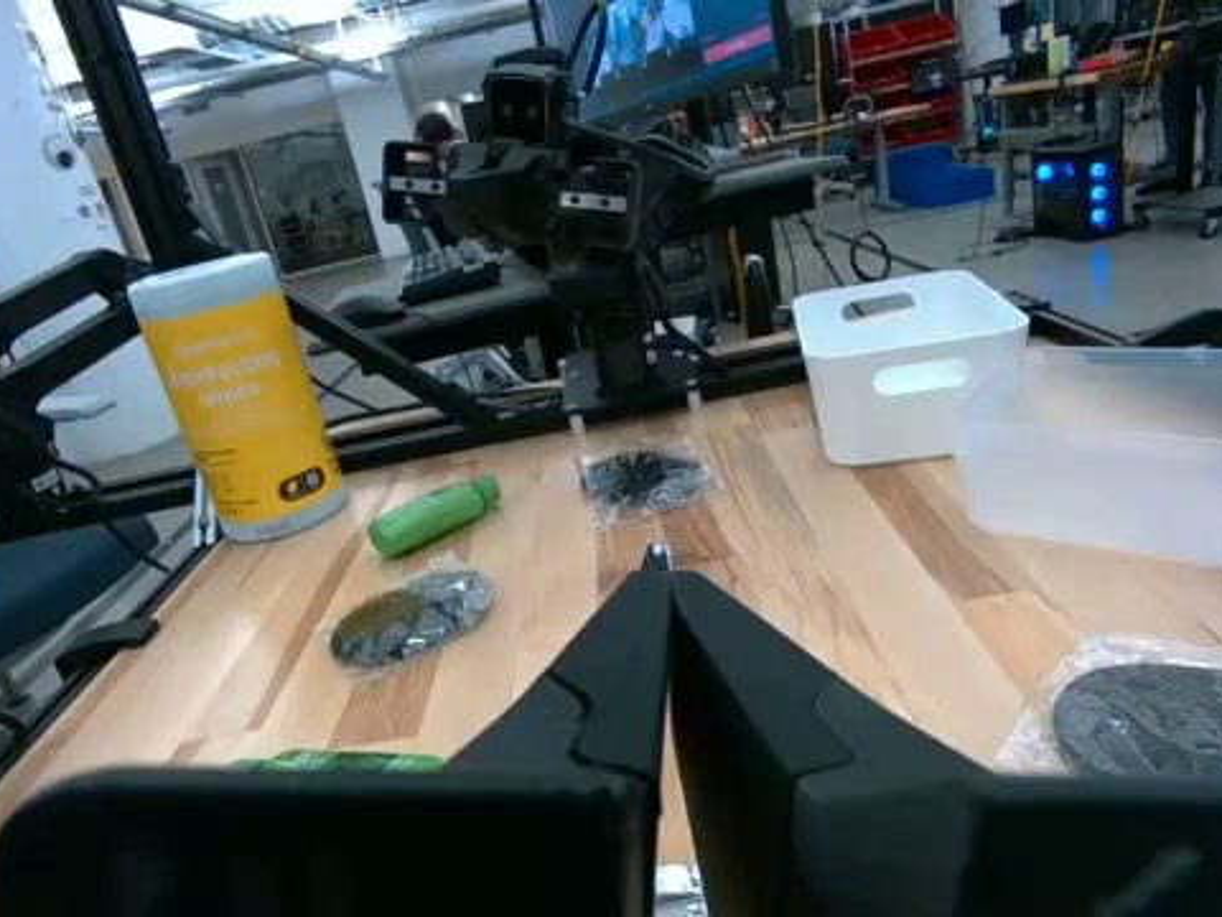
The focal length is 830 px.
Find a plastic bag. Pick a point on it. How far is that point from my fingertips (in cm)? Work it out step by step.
Where the fingertips would meet: at (669, 604), depth ≈ 10.9 cm
Plastic bag: at (650, 480), depth ≈ 61.7 cm
Ahead = object depth - fingertip depth = 61.7 - 10.9 = 50.8 cm
Right of the fingertips ≈ 3.5 cm
Down from the fingertips ≈ -0.6 cm
Total distance = √(ahead² + right² + down²) = √(50.8² + 3.5² + (-0.6)²) = 50.9 cm
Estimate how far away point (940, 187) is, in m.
5.563
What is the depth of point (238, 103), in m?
4.561
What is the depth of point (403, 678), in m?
0.440
